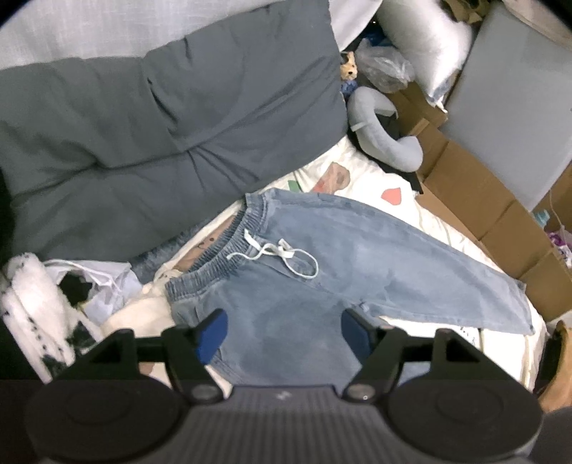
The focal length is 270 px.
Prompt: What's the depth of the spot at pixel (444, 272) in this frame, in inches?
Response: Roughly 22.2 in

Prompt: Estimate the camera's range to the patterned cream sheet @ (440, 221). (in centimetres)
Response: Roughly 66.2 cm

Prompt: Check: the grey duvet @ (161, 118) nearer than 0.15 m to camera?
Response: No

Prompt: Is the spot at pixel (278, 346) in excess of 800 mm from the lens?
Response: No

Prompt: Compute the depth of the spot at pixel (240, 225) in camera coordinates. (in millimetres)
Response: Roughly 541 mm

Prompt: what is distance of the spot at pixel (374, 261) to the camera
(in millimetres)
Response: Roughly 559 mm

